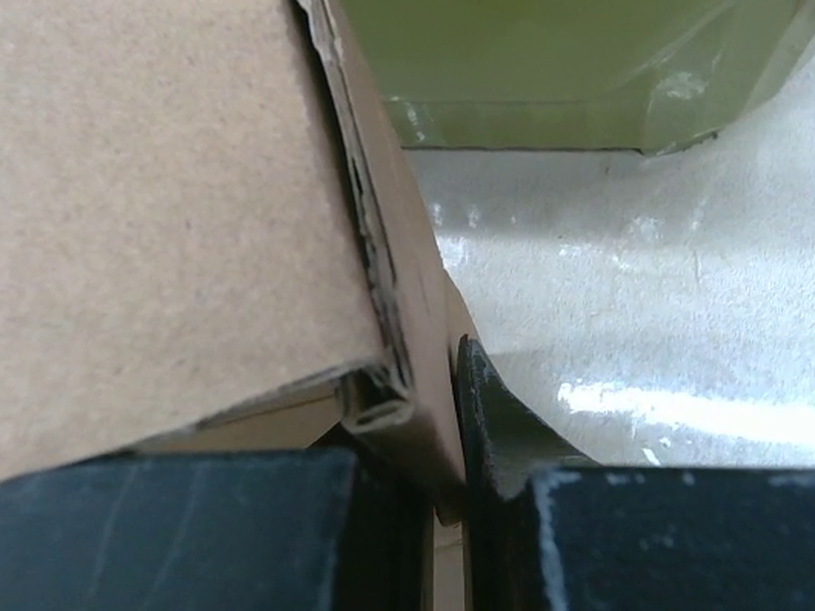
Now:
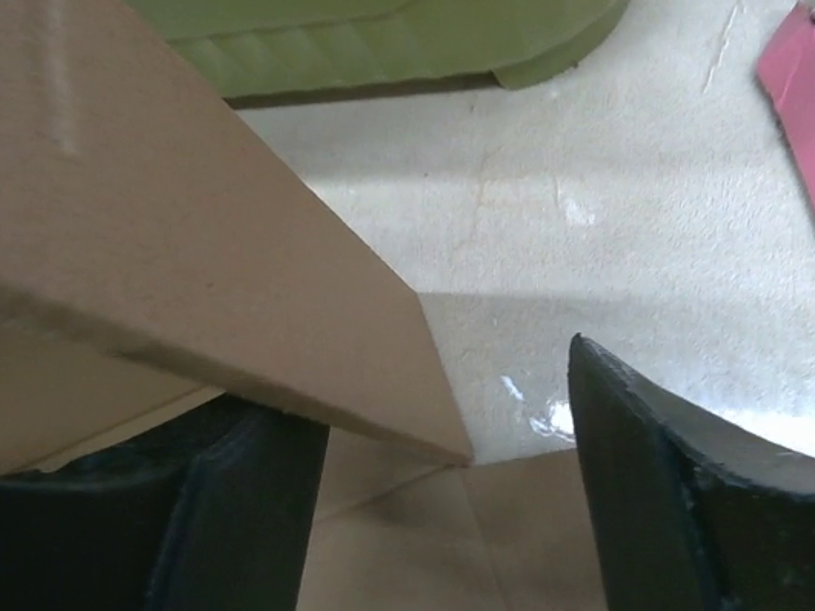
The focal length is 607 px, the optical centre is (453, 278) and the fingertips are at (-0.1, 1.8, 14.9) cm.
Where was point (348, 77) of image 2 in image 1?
[499, 140]
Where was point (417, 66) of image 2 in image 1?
[572, 138]
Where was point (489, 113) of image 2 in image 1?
[625, 177]
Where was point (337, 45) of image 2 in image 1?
[508, 118]
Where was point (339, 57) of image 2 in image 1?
[502, 126]
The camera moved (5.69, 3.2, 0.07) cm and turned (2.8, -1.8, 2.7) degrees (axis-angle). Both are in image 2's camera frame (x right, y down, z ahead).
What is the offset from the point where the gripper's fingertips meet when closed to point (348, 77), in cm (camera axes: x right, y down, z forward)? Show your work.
In image 1: (499, 140)
Lens distortion: small
With the camera's turn undone = (499, 140) rotated by (-2.8, 1.8, -2.7) degrees = (512, 168)
Shift in x = 512 − 348 = 164 px
Pixels from centre = 512 − 453 = 59 px
Depth = (focal length × move right − pixels from centre × move ahead) / shift = (607 × 5.69 − 59 × 0.07) / 164 = (3453.83 − 4.13) / 164 = 3449.7 / 164 = 21.0 cm
Right of the camera = (x − centre x) × depth / focal length = (348 − 453) × 21.0 / 607 = -3.6 cm
Down from the camera = (y − centre y) × depth / focal length = (77 − 278) × 21.0 / 607 = -7.0 cm
Offset = (right, down, depth) − fingertips = (-3.6, -7.0, 21.0) − (-0.1, 1.8, 14.9) = (-3.5, -8.8, 6.1) cm
Between the fingers? no
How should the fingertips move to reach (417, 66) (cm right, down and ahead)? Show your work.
In image 1: (572, 138)
Lens distortion: small
With the camera's turn undone = (572, 138) rotated by (-2.8, 1.8, -2.7) degrees = (585, 162)
Shift in x = 585 − 417 = 168 px
Pixels from centre = 585 − 453 = 132 px
Depth = (focal length × move right − pixels from centre × move ahead) / shift = (607 × 5.69 − 132 × 0.07) / 168 = (3453.83 − 9.24) / 168 = 3444.59 / 168 = 20.5 cm
Right of the camera = (x − centre x) × depth / focal length = (417 − 453) × 20.5 / 607 = -1.2 cm
Down from the camera = (y − centre y) × depth / focal length = (66 − 278) × 20.5 / 607 = -7.2 cm
Offset = (right, down, depth) − fingertips = (-1.2, -7.2, 20.5) − (-0.1, 1.8, 14.9) = (-1.1, -9.0, 5.6) cm
Between the fingers? no
